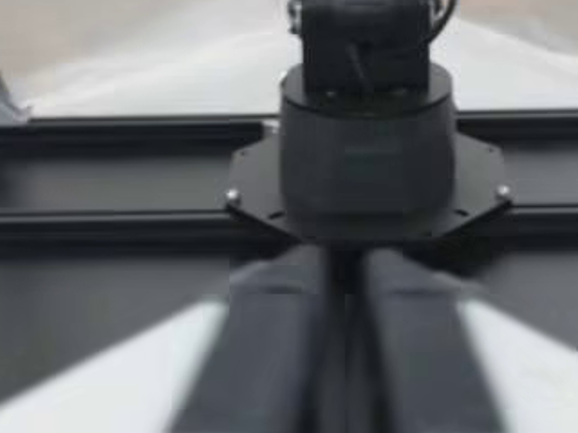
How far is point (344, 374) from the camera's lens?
2.155 ft

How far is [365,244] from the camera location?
2.488 ft

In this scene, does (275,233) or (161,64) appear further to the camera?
(161,64)

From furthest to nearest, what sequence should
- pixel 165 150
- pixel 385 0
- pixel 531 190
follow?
pixel 165 150
pixel 531 190
pixel 385 0

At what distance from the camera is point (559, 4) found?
3.540 feet

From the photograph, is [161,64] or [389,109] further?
[161,64]

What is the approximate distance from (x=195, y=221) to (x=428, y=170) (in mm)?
165

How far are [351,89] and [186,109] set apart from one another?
274 millimetres

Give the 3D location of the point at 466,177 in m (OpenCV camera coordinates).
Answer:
(0.129, -0.028, 0.833)

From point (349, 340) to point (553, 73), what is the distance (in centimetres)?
47.9

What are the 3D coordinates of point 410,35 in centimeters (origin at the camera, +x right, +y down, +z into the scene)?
(7.7, -11.5, 73.3)

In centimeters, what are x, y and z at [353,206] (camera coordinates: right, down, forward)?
(4.3, -0.7, 77.7)

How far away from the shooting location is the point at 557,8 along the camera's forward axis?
3.549 ft

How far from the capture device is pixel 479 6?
111.5cm

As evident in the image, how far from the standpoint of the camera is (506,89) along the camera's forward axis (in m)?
1.03

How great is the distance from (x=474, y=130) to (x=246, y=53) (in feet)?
0.74

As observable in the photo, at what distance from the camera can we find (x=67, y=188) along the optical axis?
89.7 centimetres

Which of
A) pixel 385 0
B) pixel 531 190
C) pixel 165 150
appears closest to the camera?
pixel 385 0

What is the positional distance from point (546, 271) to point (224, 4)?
42.8 centimetres

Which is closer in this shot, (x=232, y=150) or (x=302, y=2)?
(x=302, y=2)

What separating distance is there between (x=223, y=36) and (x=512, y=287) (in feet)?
1.40

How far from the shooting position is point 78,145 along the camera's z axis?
96.9 centimetres

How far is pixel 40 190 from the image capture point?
897 millimetres
